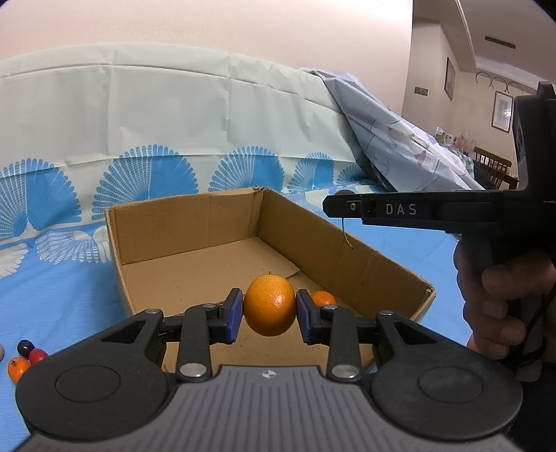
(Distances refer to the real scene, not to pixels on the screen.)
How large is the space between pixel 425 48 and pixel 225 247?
3253mm

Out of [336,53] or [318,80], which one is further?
[336,53]

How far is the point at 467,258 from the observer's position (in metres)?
0.137

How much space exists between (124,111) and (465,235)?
2.030 feet

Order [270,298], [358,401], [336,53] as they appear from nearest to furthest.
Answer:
[358,401] → [270,298] → [336,53]

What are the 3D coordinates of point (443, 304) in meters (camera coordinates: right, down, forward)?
(0.346, 0.142, 0.419)

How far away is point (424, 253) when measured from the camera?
23.78 inches

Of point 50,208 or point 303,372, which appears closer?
point 303,372

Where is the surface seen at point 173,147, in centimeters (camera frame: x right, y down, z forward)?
(-23.4, -20.7, 56.9)

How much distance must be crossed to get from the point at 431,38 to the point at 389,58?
5.122ft

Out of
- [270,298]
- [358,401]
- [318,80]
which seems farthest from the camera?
[318,80]

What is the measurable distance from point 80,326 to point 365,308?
0.408 metres

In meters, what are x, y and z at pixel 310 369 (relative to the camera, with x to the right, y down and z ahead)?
(0.010, 0.036, 0.061)

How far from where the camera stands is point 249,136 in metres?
0.710

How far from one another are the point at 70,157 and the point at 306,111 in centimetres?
74.7

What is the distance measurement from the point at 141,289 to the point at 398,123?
102.2cm

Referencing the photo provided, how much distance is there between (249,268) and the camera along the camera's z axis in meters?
0.421

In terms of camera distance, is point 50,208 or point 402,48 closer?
point 50,208

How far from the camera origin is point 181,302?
1.081 feet

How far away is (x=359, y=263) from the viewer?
1.113 feet

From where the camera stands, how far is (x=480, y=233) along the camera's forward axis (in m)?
0.102

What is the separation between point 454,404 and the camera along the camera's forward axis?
39 mm

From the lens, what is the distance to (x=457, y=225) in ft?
0.357
